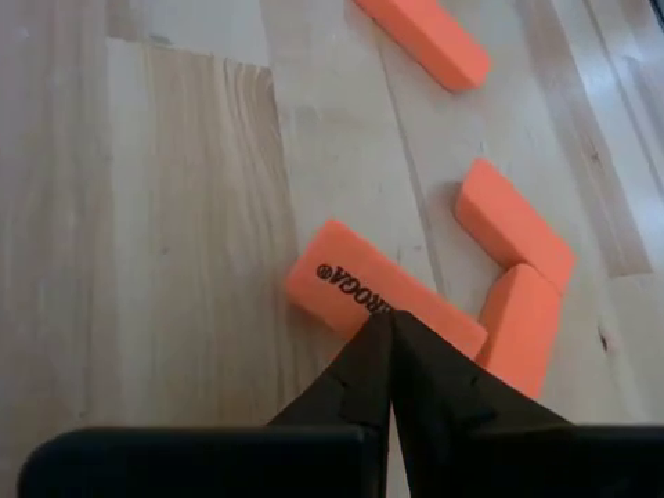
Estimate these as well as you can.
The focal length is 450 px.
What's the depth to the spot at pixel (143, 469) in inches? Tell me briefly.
1.4 inches, roughly.
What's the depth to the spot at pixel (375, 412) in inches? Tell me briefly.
2.4 inches, roughly.
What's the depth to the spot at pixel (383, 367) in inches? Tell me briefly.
3.0 inches, roughly.
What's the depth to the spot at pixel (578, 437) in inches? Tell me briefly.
1.3 inches, roughly.
